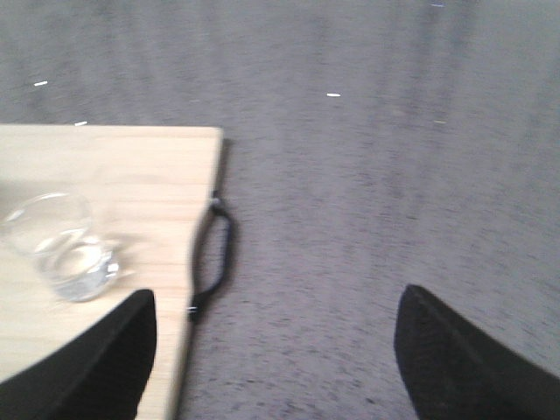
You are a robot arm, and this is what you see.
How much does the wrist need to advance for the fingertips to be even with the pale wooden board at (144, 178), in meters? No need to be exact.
0.25 meters more.
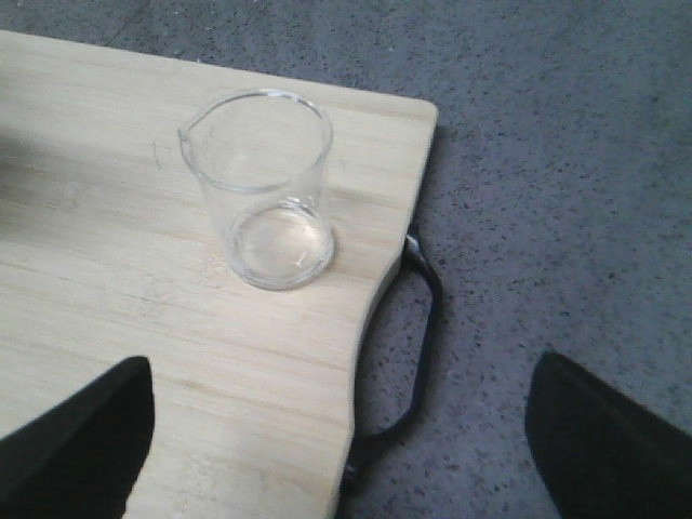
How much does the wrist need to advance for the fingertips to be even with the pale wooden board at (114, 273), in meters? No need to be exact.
0.10 meters more.
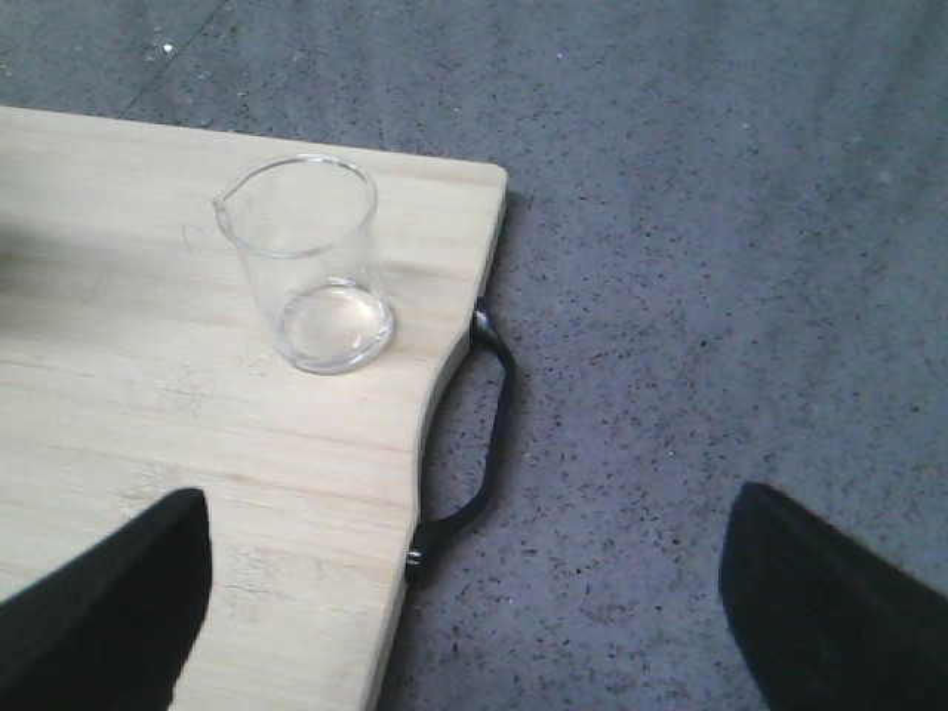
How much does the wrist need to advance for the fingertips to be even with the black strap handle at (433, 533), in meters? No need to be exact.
0.09 meters more.
